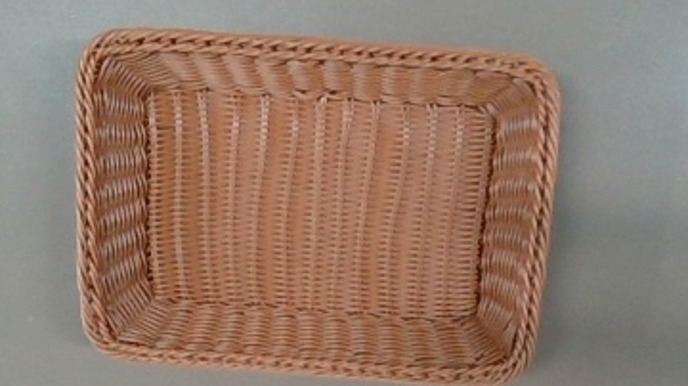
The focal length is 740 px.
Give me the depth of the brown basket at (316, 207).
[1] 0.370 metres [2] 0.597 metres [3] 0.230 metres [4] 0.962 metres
2
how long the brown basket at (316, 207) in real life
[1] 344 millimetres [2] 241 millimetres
1
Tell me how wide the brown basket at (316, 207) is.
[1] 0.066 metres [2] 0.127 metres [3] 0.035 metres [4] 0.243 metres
4
